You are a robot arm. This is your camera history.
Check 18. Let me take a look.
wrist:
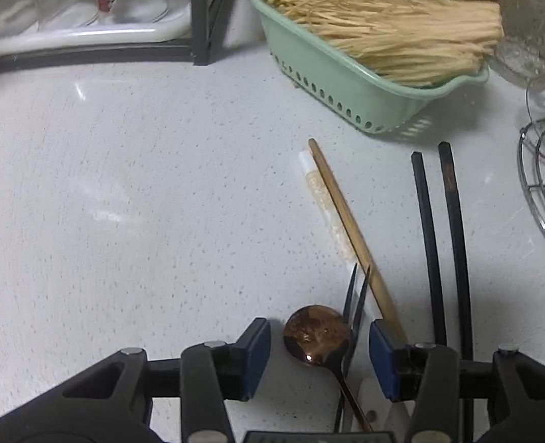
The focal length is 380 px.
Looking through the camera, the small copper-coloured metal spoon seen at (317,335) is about 17.6 cm away.
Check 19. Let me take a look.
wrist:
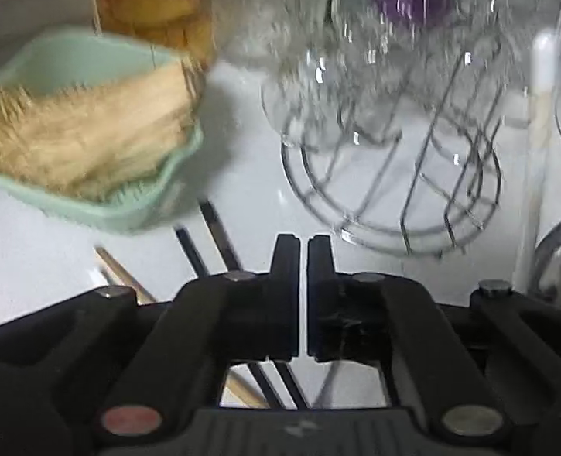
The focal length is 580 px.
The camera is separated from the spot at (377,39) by 33.5 cm.
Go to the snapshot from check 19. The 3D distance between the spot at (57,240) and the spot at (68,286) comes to 3.5 cm.
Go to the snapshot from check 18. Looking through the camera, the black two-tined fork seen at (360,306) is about 18.4 cm away.
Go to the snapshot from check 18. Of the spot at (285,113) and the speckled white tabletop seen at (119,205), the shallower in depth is the speckled white tabletop seen at (119,205).
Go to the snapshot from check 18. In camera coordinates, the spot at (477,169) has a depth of 23.4 cm.
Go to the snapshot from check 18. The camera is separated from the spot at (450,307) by 18.8 cm.
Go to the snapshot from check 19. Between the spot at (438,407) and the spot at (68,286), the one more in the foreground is the spot at (438,407).
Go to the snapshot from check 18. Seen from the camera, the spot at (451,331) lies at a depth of 18.2 cm.
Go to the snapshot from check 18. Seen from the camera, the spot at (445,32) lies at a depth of 17.9 cm.
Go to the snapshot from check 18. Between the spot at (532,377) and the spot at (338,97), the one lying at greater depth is the spot at (338,97).
